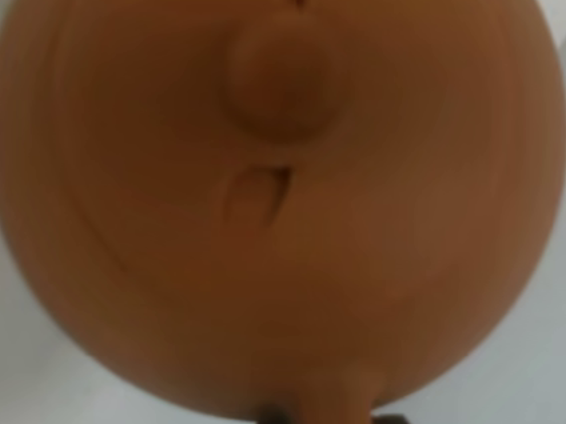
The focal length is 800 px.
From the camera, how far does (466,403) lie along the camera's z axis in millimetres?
434

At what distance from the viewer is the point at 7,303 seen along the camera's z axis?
206mm

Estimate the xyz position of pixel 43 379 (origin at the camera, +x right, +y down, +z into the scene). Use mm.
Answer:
(-69, 48, 233)

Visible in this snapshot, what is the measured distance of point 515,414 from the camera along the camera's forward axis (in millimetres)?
424

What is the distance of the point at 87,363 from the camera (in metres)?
0.248

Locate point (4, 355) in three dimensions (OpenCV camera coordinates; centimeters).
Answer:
(-7.4, 3.8, 21.4)

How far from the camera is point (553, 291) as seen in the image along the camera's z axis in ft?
1.454

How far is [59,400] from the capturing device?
9.62 inches

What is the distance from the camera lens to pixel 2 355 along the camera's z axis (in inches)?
8.39

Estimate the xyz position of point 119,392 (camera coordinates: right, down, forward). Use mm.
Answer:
(-55, 61, 270)

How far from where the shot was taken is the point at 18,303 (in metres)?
0.209

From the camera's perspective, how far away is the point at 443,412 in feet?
1.430
